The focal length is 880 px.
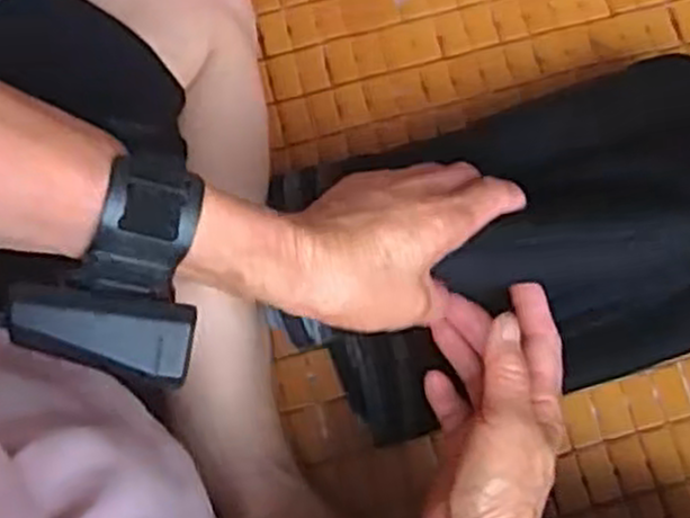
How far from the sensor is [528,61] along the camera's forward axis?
0.606 metres

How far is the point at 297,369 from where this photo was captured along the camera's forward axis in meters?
0.560

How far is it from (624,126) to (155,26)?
26.6 centimetres

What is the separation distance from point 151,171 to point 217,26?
201 millimetres

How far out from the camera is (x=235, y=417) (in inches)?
19.65

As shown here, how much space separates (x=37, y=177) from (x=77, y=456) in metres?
0.102

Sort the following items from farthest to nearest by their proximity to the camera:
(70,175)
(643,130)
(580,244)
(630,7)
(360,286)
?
(630,7)
(643,130)
(580,244)
(360,286)
(70,175)

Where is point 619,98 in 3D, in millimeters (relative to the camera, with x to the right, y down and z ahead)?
(159, -93, 501)

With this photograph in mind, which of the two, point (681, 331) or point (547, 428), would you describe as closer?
point (547, 428)

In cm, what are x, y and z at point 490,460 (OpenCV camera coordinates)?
(6.4, 8.9, 38.5)

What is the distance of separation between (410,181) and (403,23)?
0.242 m

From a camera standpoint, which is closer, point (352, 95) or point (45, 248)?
point (45, 248)

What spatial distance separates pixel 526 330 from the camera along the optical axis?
437 millimetres

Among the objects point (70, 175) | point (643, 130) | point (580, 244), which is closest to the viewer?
point (70, 175)

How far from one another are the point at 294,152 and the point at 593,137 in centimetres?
21.1

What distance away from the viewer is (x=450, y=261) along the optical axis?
1.419ft

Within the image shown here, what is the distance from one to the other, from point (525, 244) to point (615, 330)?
12.7 cm

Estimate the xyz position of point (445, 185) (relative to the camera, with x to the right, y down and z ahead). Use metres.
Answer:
(0.048, -0.036, 0.423)

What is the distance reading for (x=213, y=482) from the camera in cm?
47.2

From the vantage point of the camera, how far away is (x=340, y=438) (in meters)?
0.541

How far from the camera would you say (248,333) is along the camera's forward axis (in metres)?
0.526

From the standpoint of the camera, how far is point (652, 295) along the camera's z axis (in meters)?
0.514

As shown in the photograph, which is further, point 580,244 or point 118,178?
point 580,244
